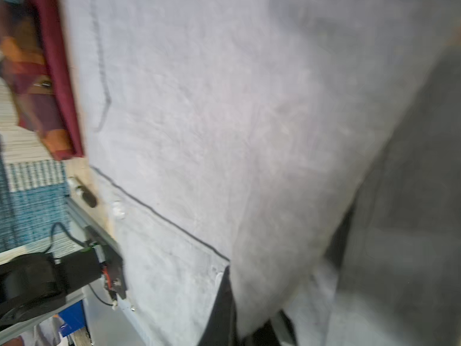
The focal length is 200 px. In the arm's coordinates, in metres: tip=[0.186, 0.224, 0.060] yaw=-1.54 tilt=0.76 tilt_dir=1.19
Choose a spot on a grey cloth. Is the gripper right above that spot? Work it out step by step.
Grey cloth: pixel (248, 93)
Where the gripper would land: (281, 239)
Gap right in the image ≈ -0.006 m
Gap up in the image ≈ 0.080 m
Image right, in the arm's axes = (cos(yaw), sin(yaw)) = (cos(-1.54), sin(-1.54)) = (0.031, -1.000)
Image up, in the arm's axes = (-sin(yaw), cos(yaw)) = (1.000, 0.031)
Move = gap right × image right + gap up × image up = -0.006 × (0.031, -1.000) + 0.080 × (1.000, 0.031) = (0.080, 0.008) m
New position = tip + move = (0.186, 0.224) + (0.080, 0.008) = (0.266, 0.232) m
Length of the move = √(0.080² + 0.008²) = 0.080 m
Lined up (within 0.02 m)? 0.080 ≥ 0.02, so no
